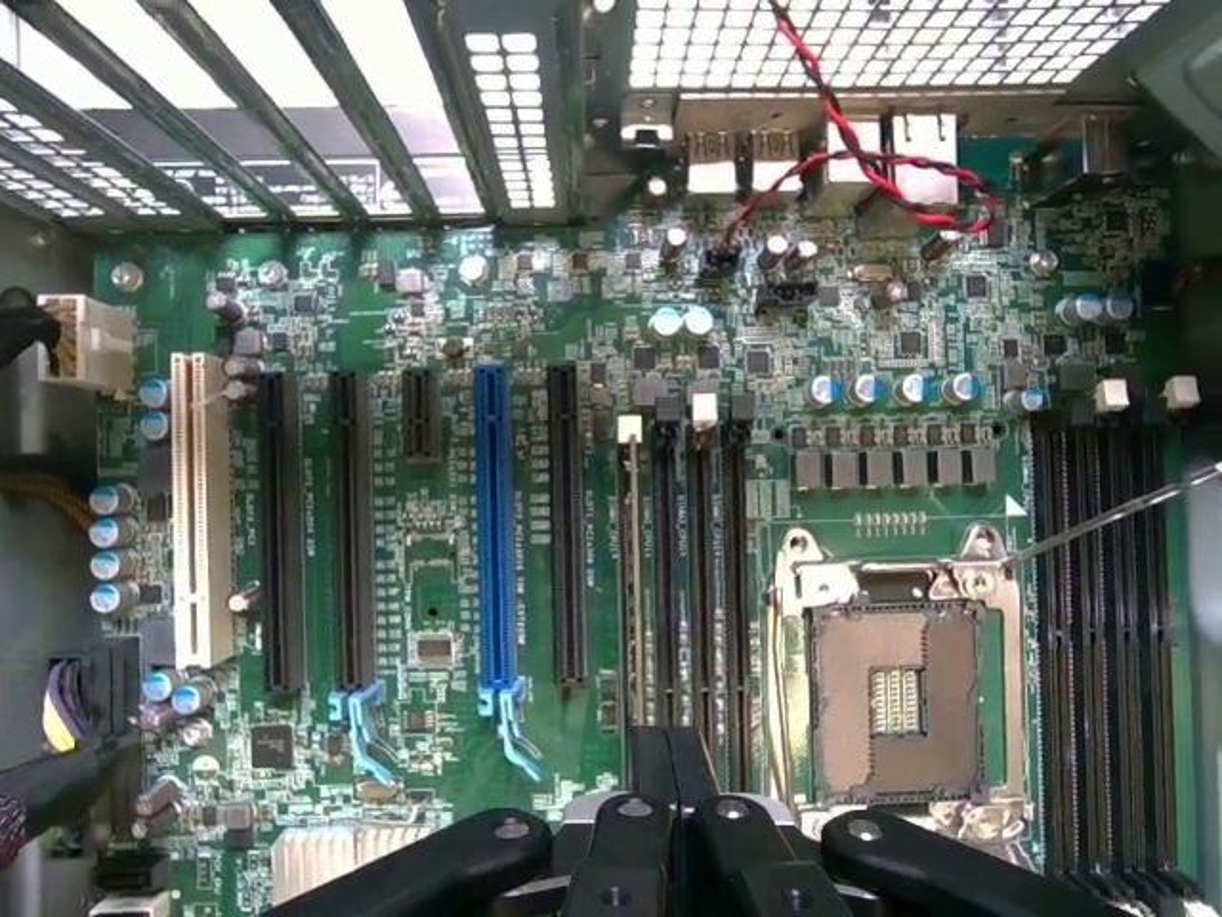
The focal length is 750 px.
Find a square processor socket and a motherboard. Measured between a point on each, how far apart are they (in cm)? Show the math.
Square processor socket: pixel (892, 667), depth ~ 22.2 cm
Motherboard: pixel (468, 505), depth ~ 22.1 cm
Difference across the image ~ 13.4 cm
Depth difference = 22.2 - 22.1 = 0.1 cm
Straight-line distance = sqrt(difference across the image**2 + depth difference**2) = sqrt(13.4**2 + 0.1**2) = 13.4 cm
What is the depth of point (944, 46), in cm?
16.9
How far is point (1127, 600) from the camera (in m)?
0.222
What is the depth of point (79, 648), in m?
0.208
